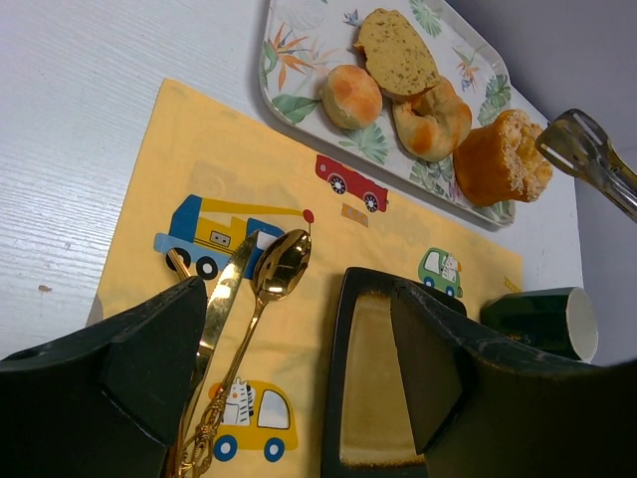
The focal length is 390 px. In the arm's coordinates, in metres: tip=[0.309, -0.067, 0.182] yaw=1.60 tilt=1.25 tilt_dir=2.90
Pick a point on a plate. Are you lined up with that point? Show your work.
Plate: at (311, 34)
Going straight down, the gripper lands at: (158, 314)
Gap right in the image ≈ 0.120 m
Gap up in the image ≈ 0.298 m
Image right, in the arm's axes = (cos(yaw), sin(yaw)) = (cos(1.60), sin(1.60)) = (-0.029, 1.000)
Image up, in the arm's axes = (-sin(yaw), cos(yaw)) = (-1.000, -0.029)
Move = gap right * image right + gap up * image up = 0.120 * (-0.029, 1.000) + 0.298 * (-1.000, -0.029) = (-0.301, 0.111) m
Goal = tip + move = (0.309, -0.067) + (-0.301, 0.111) = (0.008, 0.044) m
Length of the move = sqrt((-0.301)^2 + 0.111^2) = 0.321 m
Lined up (within 0.02 m)? 0.321 >= 0.02, so no
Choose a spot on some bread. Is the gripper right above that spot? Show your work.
Bread: at (434, 121)
Going straight down, the gripper lands at: (158, 314)
Gap right in the image ≈ 0.275 m
Gap up in the image ≈ 0.235 m
Image right, in the arm's axes = (cos(yaw), sin(yaw)) = (cos(1.60), sin(1.60)) = (-0.029, 1.000)
Image up, in the arm's axes = (-sin(yaw), cos(yaw)) = (-1.000, -0.029)
Move = gap right * image right + gap up * image up = 0.275 * (-0.029, 1.000) + 0.235 * (-1.000, -0.029) = (-0.243, 0.268) m
Goal = tip + move = (0.309, -0.067) + (-0.243, 0.268) = (0.066, 0.201) m
Length of the move = sqrt((-0.243)^2 + 0.268^2) = 0.362 m
Lined up (within 0.02 m)? 0.362 >= 0.02, so no
